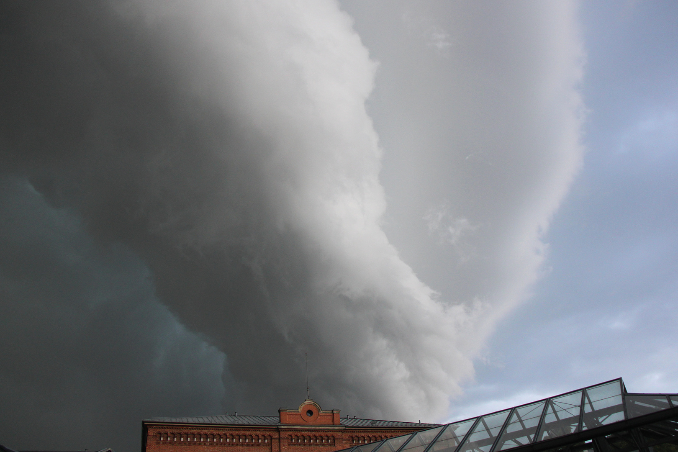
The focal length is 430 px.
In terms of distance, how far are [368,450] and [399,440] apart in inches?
65.2

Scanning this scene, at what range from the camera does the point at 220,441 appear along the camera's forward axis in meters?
41.2

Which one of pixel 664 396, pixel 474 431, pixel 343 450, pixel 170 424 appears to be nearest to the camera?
pixel 664 396

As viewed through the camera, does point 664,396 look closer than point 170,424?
Yes

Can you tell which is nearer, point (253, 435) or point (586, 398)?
point (586, 398)

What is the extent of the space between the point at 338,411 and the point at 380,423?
20.5 ft

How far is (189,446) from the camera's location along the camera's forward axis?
132 ft

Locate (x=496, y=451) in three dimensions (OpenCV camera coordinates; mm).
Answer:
(6007, 8585, 16281)

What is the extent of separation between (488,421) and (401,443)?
449 centimetres

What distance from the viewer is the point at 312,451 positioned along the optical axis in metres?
43.2

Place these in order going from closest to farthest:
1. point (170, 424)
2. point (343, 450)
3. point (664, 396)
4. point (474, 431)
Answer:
point (664, 396) < point (474, 431) < point (343, 450) < point (170, 424)

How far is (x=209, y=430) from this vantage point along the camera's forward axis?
41344mm

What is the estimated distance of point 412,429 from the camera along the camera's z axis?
47.6 metres

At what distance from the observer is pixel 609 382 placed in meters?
18.2

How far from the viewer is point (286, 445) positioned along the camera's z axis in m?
42.9

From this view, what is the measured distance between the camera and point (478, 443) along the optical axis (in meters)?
17.9

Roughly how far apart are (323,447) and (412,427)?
1058cm

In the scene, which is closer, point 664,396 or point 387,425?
point 664,396

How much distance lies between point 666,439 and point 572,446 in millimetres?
2762

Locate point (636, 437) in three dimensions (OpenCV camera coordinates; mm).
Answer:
(9831, 6994, 14156)

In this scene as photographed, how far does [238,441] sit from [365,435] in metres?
13.2

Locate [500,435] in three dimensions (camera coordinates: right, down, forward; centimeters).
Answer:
(662, 860, 1758)

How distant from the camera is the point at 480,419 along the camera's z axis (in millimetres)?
20328
